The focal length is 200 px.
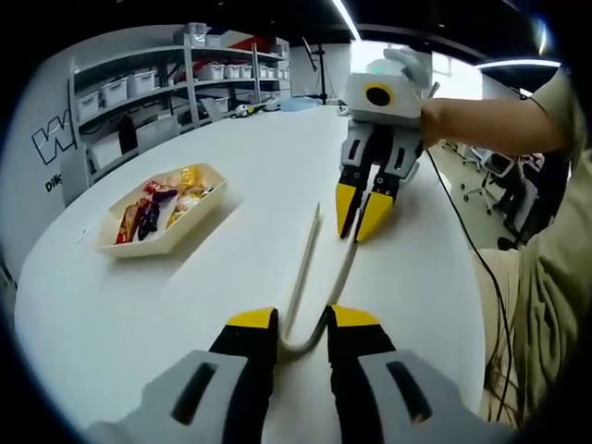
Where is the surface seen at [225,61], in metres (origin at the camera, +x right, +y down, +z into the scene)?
(-1.296, -2.787, 2.343)

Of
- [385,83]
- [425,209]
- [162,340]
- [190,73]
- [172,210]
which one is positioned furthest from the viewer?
[190,73]

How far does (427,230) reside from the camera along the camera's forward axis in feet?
0.596

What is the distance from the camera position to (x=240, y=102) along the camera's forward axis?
3.053 meters

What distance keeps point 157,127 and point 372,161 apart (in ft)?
6.661

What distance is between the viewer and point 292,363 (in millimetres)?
96

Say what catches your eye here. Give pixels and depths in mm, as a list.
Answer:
- table (185, 305): 127 mm

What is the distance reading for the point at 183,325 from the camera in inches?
4.44

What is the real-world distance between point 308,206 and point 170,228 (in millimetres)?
153

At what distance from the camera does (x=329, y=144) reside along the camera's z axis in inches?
17.03

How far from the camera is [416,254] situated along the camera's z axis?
0.158 meters

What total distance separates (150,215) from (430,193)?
374mm

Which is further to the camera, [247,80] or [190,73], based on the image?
[247,80]

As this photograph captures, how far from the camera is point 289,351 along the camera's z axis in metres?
0.103

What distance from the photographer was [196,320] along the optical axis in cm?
11.7

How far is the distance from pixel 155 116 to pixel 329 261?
2.692m

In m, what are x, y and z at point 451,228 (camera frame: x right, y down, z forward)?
(0.181, 0.008, 0.180)

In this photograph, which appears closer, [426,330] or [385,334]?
[385,334]
